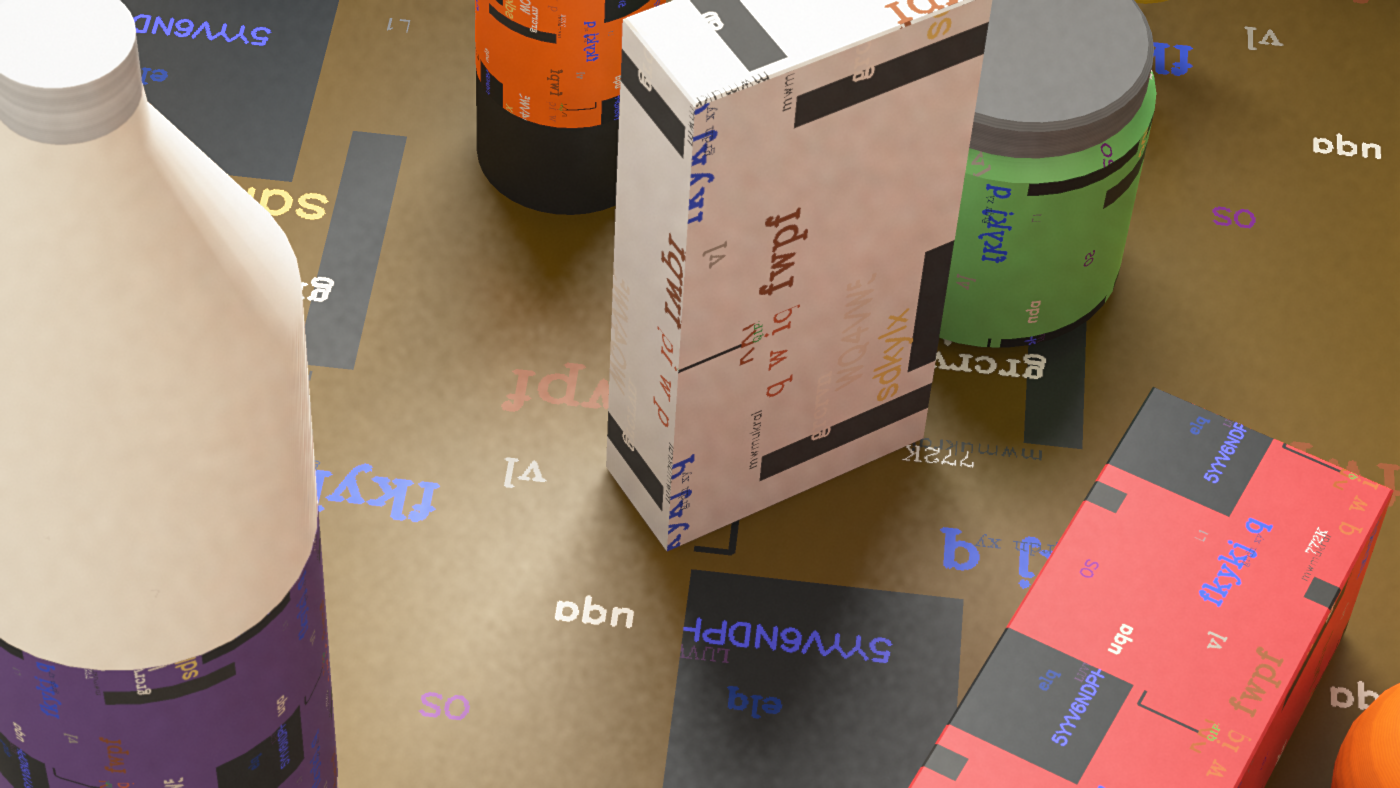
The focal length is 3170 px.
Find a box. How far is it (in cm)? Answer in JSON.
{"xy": [780, 243], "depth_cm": 86.3}
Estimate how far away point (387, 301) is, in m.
1.003
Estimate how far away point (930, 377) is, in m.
0.953
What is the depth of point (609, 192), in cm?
102.8
